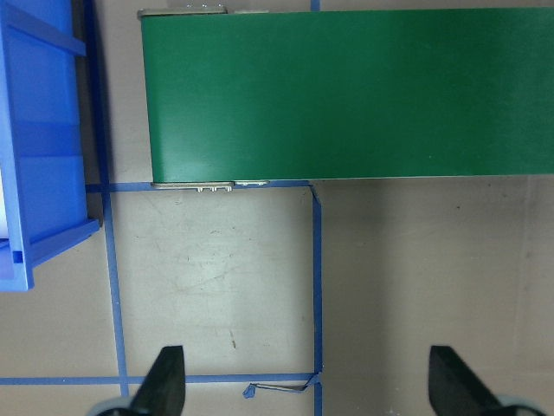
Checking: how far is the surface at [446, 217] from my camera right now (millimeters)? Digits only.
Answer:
459
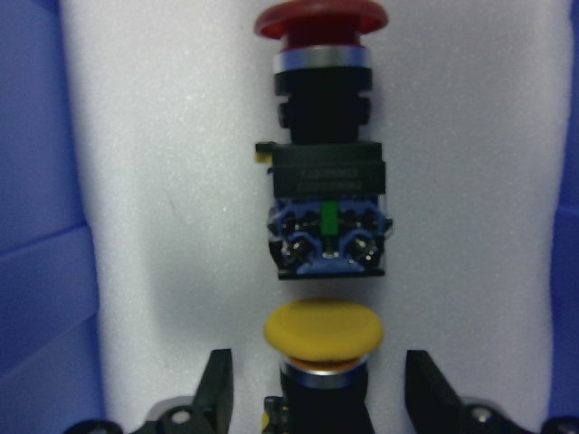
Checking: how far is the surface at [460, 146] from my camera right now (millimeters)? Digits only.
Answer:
148
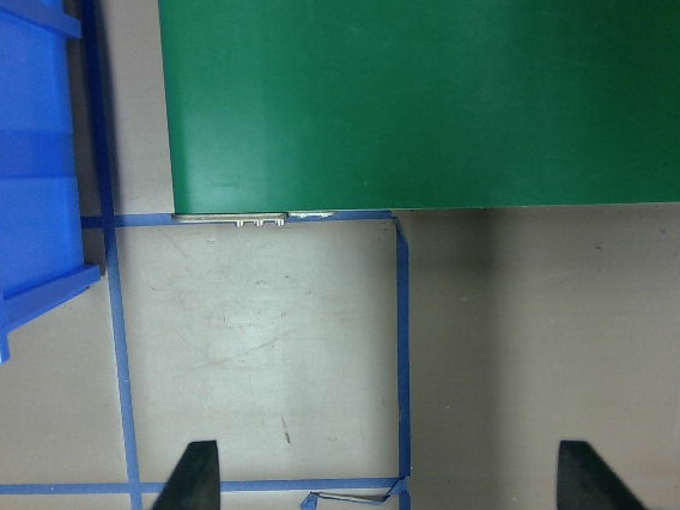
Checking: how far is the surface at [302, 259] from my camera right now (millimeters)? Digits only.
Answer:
459
